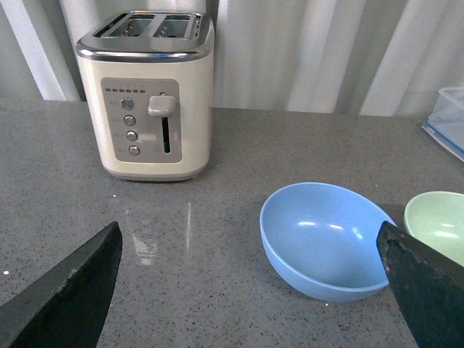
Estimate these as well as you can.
Input: How big is the gap between the gripper tips and the green bowl near 434,213?
[a] 2.9 in
[b] 13.4 in
[c] 1.3 in
[d] 6.2 in
Output: [b] 13.4 in
Input: How big is the gap between the gripper tips and the blue bowl near 319,227?
[a] 10.7 in
[b] 2.7 in
[c] 5.4 in
Output: [a] 10.7 in
Input: How big is the gap between the gripper tips and the cream toaster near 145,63?
[a] 10.6 in
[b] 5.2 in
[c] 3.6 in
[d] 7.4 in
Output: [a] 10.6 in
